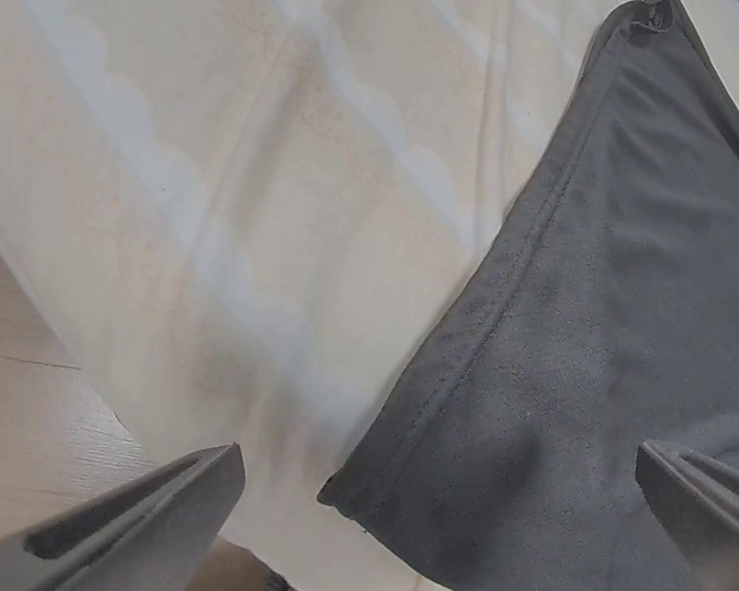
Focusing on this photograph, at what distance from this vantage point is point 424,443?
0.128 m

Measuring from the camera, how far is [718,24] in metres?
0.432

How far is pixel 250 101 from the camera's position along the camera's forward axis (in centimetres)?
12.5

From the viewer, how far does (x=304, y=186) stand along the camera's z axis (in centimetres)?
12.8

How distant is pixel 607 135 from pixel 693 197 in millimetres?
91

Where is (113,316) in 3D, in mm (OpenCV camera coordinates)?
(-71, 7, 112)

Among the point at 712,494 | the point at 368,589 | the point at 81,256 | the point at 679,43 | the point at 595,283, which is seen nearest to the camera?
the point at 712,494

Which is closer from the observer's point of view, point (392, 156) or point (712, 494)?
point (712, 494)

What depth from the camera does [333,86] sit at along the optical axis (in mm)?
138

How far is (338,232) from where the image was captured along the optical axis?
0.426 feet

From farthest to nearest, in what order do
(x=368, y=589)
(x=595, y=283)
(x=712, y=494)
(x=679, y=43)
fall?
(x=679, y=43) → (x=595, y=283) → (x=368, y=589) → (x=712, y=494)

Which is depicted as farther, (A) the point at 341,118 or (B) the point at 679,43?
(B) the point at 679,43

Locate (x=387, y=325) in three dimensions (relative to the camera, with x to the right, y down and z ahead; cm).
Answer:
(0.6, 0.9, 13.2)

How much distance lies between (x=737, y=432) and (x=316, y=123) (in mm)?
280

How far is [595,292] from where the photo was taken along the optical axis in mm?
164

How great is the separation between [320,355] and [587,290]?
112 millimetres

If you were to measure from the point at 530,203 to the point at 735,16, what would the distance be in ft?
3.018

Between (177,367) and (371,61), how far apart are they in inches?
4.85

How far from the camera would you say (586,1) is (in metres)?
0.234

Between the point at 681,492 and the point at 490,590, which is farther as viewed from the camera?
the point at 490,590

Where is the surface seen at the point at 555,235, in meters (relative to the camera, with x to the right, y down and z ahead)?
(0.076, -0.024, 0.162)

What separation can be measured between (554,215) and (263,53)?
129 mm

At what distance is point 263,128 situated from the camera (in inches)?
4.91
